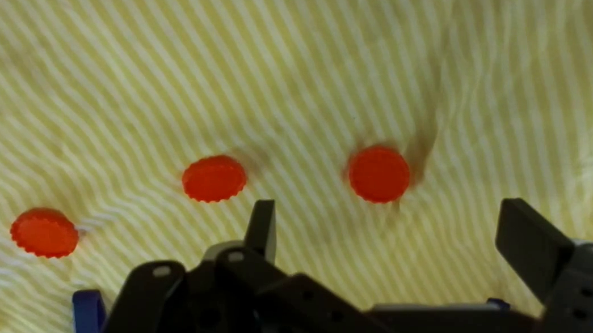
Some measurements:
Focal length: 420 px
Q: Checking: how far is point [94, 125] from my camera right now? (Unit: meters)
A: Somewhere near 0.200 m.
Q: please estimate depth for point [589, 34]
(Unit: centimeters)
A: It's about 15.9 cm away.
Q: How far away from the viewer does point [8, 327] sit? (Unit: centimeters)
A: Looks like 26.7 cm.
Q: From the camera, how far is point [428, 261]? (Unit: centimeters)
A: The depth is 24.2 cm.
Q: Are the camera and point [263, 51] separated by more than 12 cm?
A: yes
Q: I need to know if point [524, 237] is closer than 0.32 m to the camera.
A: yes
